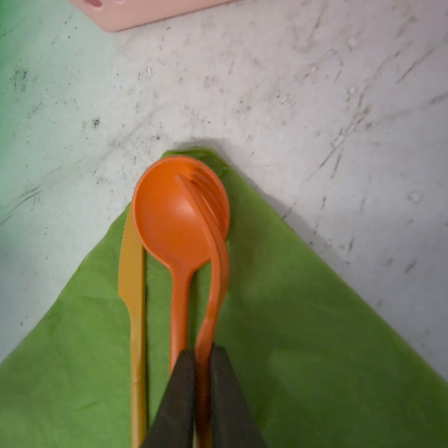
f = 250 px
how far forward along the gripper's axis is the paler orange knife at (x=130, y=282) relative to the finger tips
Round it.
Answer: 3 centimetres
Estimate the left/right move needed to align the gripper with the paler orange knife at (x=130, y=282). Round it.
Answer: 3 centimetres to the left
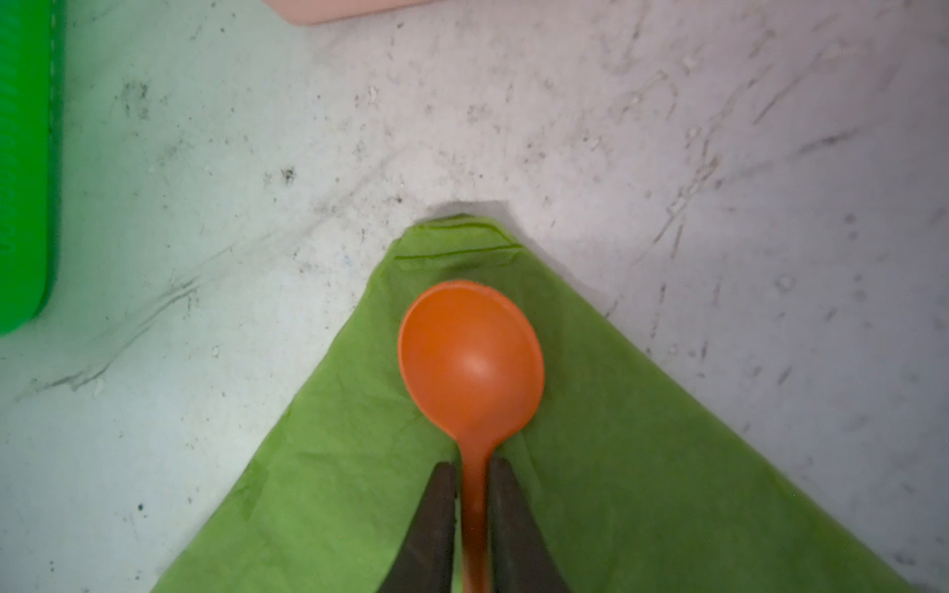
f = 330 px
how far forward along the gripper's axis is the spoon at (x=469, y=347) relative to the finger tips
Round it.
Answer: 1 centimetre
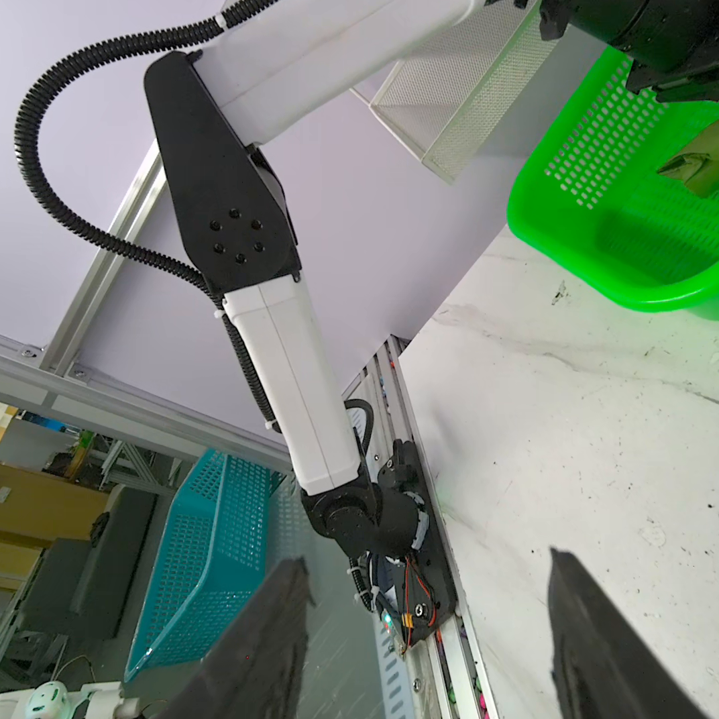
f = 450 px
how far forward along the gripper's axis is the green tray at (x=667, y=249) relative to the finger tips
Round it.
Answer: 32 centimetres
